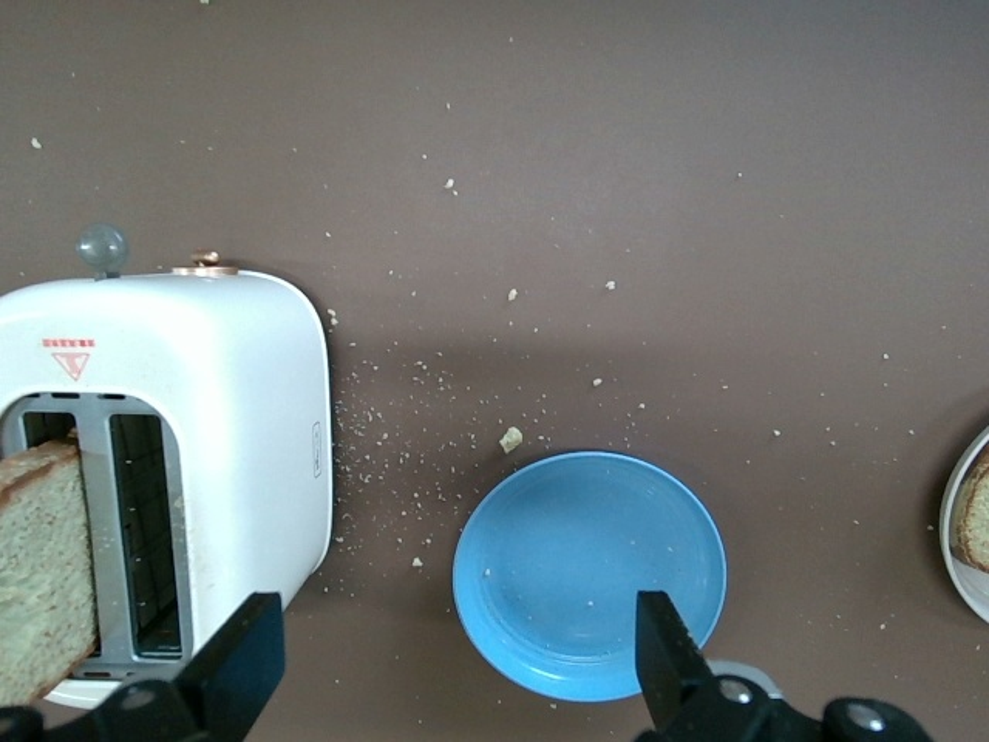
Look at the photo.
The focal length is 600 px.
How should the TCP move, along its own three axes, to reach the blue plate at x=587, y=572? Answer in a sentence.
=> Move 0.076 m to the right, 0.110 m down and 0.278 m forward.
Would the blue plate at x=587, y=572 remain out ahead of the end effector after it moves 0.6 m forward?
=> no
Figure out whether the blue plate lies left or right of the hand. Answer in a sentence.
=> That's right.
